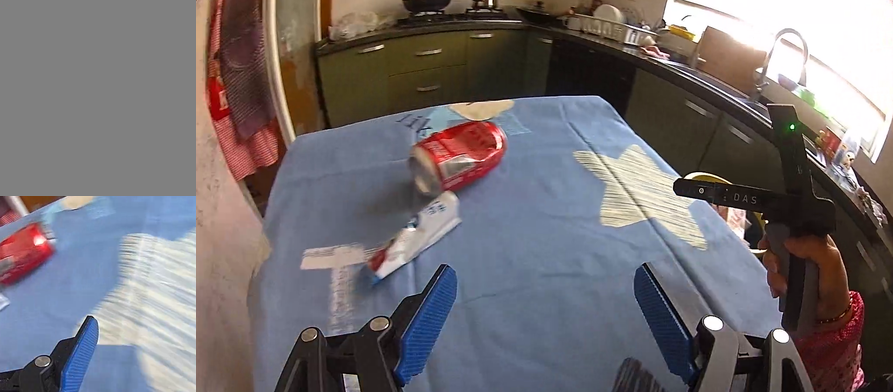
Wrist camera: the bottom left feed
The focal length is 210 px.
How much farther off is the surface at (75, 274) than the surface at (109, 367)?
10.1 centimeters
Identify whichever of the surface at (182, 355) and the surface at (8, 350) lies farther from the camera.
the surface at (8, 350)
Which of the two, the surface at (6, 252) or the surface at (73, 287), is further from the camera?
the surface at (6, 252)
